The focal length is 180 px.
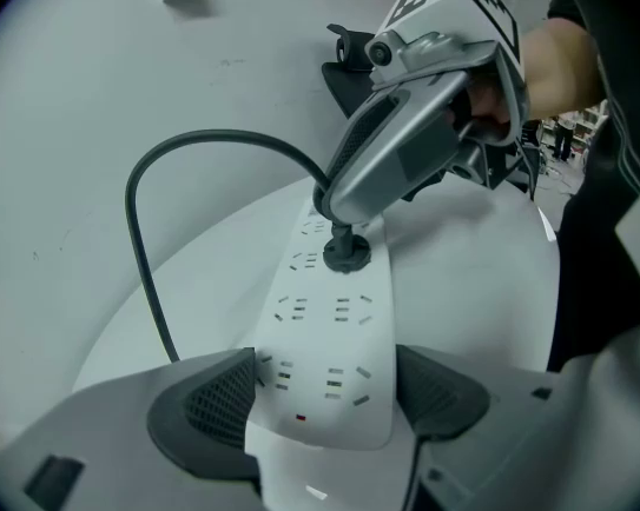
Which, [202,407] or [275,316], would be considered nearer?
[202,407]

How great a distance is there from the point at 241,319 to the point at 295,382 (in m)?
0.10

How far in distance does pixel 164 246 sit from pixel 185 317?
0.785ft

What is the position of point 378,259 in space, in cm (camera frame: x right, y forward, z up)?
(4.8, 13.9, -0.3)

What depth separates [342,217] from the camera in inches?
3.63

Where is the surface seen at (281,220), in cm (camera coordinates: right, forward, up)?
(-5.9, 26.7, 5.3)

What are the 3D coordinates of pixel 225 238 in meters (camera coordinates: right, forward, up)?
(-0.160, 0.282, 0.029)

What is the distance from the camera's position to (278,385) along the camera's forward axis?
79 mm

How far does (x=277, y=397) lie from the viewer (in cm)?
7.4

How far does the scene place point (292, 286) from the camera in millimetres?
118

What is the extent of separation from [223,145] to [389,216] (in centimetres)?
40.6

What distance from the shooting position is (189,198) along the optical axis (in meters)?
0.34

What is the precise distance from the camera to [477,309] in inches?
3.86

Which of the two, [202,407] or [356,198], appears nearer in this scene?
[202,407]

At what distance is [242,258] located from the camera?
0.23m

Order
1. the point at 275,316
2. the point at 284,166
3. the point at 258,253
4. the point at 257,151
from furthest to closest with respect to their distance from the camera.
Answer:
the point at 284,166, the point at 257,151, the point at 258,253, the point at 275,316

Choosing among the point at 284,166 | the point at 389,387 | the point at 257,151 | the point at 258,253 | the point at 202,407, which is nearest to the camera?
the point at 202,407

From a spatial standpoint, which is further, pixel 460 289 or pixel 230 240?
pixel 230 240

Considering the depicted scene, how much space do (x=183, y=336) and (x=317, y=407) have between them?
18.4 centimetres

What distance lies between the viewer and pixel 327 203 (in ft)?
0.30

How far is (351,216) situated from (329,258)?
0.05m

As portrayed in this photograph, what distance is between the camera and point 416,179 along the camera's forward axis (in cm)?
7.9
